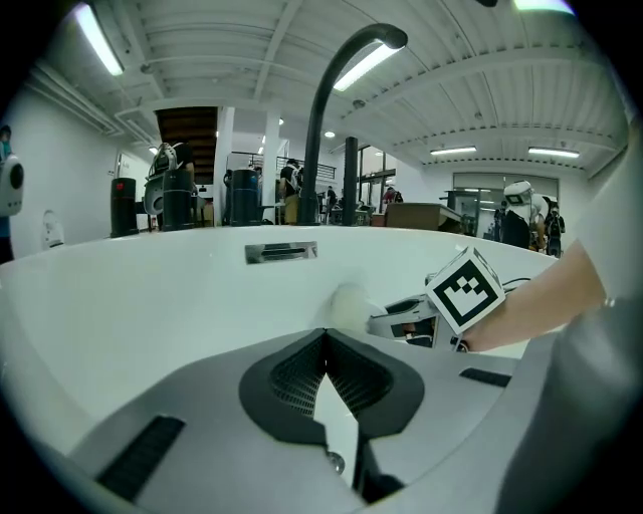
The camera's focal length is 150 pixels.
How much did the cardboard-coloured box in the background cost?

I can't tell what the box cost from a photo.

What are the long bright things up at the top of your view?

They are ceiling lights.

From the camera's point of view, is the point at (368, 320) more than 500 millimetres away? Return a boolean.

false

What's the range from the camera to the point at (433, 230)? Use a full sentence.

The estimated depth of the point at (433, 230) from the camera is 924 millimetres.

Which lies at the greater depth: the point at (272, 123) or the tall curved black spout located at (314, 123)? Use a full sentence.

Comparing how far the point at (272, 123) and the tall curved black spout located at (314, 123) are from the camera, the farther is the point at (272, 123).

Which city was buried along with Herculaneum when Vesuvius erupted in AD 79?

Pompeii

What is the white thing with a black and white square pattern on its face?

A cube with a fiducial marker

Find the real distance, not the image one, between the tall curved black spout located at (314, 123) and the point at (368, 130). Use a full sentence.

The estimated distance from the point at (368, 130) to the tall curved black spout located at (314, 123) is 4043 millimetres.

